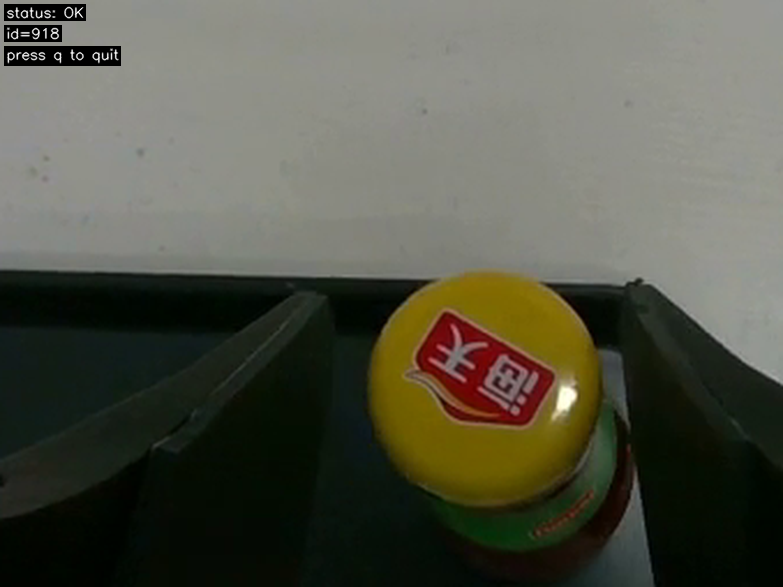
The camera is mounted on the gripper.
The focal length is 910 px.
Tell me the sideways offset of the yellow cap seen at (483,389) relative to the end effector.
right by 0.2 cm
